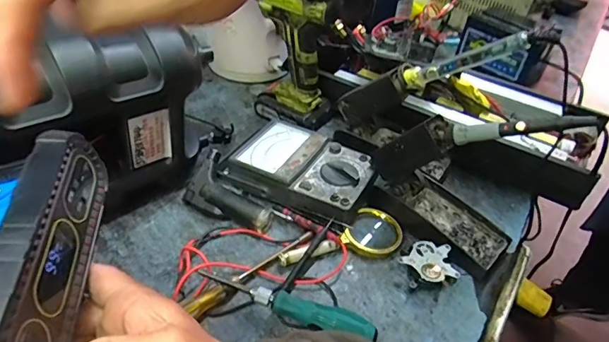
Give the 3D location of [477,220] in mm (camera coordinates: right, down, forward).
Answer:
(211, 60, 529)

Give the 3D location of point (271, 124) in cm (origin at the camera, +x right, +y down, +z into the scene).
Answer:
(-4.6, -6.6, 60.9)

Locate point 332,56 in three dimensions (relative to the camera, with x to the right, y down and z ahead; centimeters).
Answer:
(5.6, -22.8, 87.0)

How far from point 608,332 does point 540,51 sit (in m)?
0.943

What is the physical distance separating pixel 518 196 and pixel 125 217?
514 millimetres

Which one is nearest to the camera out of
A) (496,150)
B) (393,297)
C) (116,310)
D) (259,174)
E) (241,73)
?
(116,310)

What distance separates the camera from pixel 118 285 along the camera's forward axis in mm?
288

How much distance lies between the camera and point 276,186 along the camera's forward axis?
1.716 feet

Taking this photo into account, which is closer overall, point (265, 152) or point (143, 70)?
point (143, 70)

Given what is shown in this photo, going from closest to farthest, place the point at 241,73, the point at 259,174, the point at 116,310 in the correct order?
the point at 116,310, the point at 259,174, the point at 241,73

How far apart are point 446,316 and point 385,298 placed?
2.50 inches

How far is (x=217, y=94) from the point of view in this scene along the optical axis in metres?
0.734

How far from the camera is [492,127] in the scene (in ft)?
1.436

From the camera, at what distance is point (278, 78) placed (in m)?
0.769

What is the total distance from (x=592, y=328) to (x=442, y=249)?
1172 mm

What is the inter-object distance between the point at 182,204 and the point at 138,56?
19.3 cm

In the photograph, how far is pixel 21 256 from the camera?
0.238m

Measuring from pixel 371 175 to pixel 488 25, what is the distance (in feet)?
1.772

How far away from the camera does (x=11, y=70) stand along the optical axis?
18.0 centimetres

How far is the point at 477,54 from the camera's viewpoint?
51.2 cm

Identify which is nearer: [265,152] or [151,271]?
[151,271]

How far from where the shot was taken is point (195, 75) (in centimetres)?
46.0

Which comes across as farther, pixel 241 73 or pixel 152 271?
pixel 241 73
